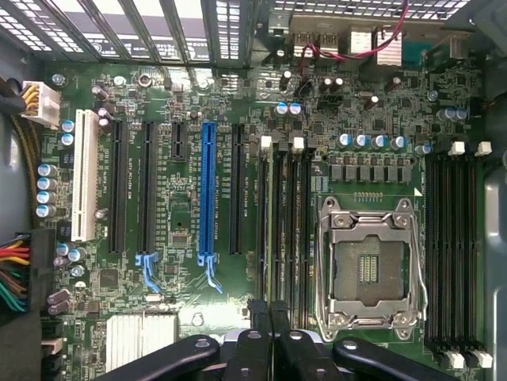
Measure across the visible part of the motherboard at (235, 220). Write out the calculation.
True size ≈ 31.8 cm
Opposite edges: (41, 220), (481, 220)
Size in pixels = 481 − 41 = 440 px
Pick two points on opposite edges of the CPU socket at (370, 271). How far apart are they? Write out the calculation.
True size ≈ 8.3 cm
Opposite edges: (369, 211), (372, 328)
Size in pixels = √((372 − 369)² + (328 − 211)²) = 117 px
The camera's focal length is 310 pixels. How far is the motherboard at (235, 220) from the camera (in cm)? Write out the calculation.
Distance = focal length × true size / size in pixels = 310 × 31.8 / 440 = 22.4 cm
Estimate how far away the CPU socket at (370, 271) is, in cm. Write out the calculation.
Distance = focal length × true size / size in pixels = 310 × 8.3 / 117 = 22.0 cm
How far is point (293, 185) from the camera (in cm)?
22.3
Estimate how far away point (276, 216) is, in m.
0.221
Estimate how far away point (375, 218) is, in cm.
22.4
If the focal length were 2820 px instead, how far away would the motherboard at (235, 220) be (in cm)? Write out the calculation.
Distance = focal length × true size / size in pixels = 2820 × 31.8 / 440 = 203.8 cm
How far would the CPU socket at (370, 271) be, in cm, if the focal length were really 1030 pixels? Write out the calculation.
Distance = focal length × true size / size in pixels = 1030 × 8.3 / 117 = 73.1 cm
